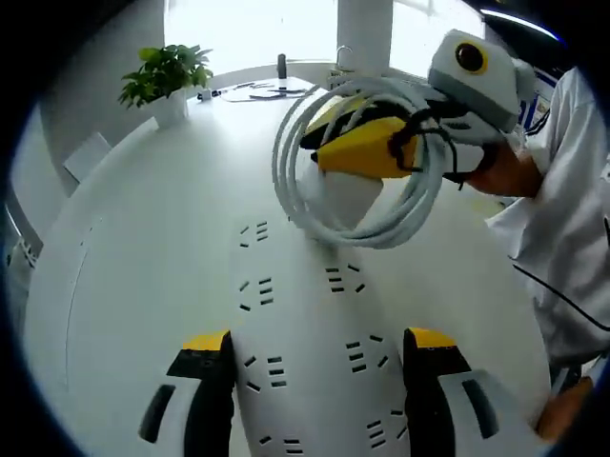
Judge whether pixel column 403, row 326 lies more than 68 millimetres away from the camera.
Yep
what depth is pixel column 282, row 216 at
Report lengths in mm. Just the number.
143
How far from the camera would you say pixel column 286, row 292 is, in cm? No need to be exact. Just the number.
11
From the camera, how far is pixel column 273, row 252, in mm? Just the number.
126
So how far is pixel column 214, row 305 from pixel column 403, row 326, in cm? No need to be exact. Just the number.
14
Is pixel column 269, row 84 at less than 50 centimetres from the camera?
Nope
